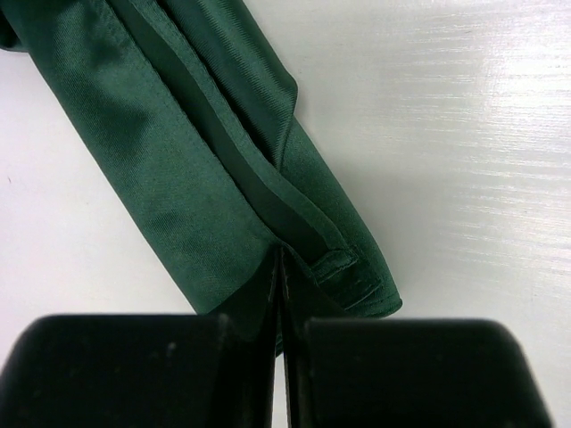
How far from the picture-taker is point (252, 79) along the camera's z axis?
123 mm

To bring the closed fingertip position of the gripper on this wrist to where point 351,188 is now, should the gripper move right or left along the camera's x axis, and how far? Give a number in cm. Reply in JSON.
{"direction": "right", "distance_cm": 2.8}

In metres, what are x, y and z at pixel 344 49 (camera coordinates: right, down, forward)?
(0.020, -0.057, 0.118)

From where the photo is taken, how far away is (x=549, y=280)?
11.9 cm

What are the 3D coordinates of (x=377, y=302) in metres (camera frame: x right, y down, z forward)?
(0.036, 0.034, 0.136)

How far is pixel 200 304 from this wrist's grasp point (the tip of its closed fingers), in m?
0.04

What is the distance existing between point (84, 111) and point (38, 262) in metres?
0.12

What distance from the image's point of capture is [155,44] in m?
0.13

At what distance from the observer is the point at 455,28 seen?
10.6cm

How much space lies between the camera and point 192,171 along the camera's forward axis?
142mm

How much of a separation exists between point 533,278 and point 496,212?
27 mm

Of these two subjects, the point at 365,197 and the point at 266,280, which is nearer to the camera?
the point at 266,280

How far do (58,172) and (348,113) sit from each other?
0.522 feet

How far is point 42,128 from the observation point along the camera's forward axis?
0.18 metres

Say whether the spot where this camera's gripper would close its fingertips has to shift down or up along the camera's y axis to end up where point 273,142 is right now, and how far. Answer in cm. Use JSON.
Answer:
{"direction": "up", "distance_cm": 4.5}

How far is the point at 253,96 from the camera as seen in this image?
0.12 m

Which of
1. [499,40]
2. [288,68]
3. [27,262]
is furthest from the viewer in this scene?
[27,262]

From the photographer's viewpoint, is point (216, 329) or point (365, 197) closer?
point (216, 329)

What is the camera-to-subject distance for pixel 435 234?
5.01 inches

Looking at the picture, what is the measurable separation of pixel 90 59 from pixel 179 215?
7.4 cm

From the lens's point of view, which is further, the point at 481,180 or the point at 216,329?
the point at 481,180

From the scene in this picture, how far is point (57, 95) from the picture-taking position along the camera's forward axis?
0.15 m

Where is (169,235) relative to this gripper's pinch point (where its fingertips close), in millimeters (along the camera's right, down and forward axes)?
(-48, -9, 5)

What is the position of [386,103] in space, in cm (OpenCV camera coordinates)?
(3.4, -3.8, 11.9)

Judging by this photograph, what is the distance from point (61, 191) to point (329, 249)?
15.5 cm

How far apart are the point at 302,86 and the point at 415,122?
0.04m

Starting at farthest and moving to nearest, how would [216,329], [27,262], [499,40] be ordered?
[27,262] → [499,40] → [216,329]
